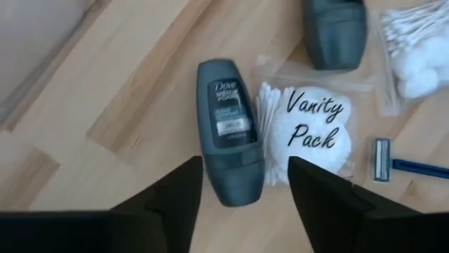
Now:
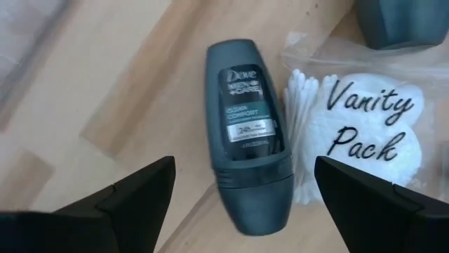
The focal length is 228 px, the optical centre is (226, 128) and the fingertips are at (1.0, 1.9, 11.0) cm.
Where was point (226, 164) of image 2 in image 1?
[214, 151]
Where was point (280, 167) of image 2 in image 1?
[255, 153]
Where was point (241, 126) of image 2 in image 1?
[226, 123]
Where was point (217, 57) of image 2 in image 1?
[206, 72]
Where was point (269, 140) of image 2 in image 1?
[247, 133]
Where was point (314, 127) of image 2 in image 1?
[278, 125]
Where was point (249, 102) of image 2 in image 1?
[231, 105]
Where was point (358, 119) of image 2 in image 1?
[308, 119]
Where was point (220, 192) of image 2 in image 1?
[208, 172]
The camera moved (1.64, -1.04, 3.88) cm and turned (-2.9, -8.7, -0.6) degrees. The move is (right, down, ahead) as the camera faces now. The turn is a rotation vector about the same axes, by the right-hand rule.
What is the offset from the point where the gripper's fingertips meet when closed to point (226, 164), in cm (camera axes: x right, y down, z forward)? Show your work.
In image 1: (214, 151)
Lens distortion: small
With the camera's turn undone = (214, 151) rotated by (2.9, 8.7, 0.6) degrees = (249, 139)
Parallax in y = 139 - 164 = -25 px
Pixels from centre = 139 - 128 = 11 px
Depth = (focal length × move down - pixels from centre × move ahead) / parallax = (228 × (-1.04) - 11 × 3.88) / (-25) = (-237.12 - 42.68) / (-25) = -279.8 / (-25) = 11.2 cm
Right of the camera = (x - centre x) × depth / focal length = (226 - 226) × 11.2 / 228 = 0.0 cm
Down from the camera = (y - centre y) × depth / focal length = (164 - 128) × 11.2 / 228 = 1.8 cm
Offset = (right, down, depth) - fingertips = (0.0, 1.8, 11.2) - (1.0, 1.9, 11.0) = (-1.0, -0.1, 0.2) cm
Between the fingers? yes
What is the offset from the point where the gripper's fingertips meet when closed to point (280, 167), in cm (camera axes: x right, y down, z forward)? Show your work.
In image 1: (255, 153)
Lens distortion: small
With the camera's turn undone = (255, 153) rotated by (2.9, 8.7, 0.6) degrees = (291, 142)
Parallax in y = 142 - 167 = -25 px
Pixels from centre = 142 - 128 = 14 px
Depth = (focal length × move down - pixels from centre × move ahead) / parallax = (228 × (-1.04) - 14 × 3.88) / (-25) = (-237.12 - 54.32) / (-25) = -291.44 / (-25) = 11.7 cm
Right of the camera = (x - centre x) × depth / focal length = (280 - 226) × 11.7 / 228 = 2.8 cm
Down from the camera = (y - centre y) × depth / focal length = (167 - 128) × 11.7 / 228 = 2.0 cm
Offset = (right, down, depth) - fingertips = (2.8, 2.0, 11.7) - (1.0, 1.9, 11.0) = (1.8, 0.1, 0.7) cm
Between the fingers? maybe
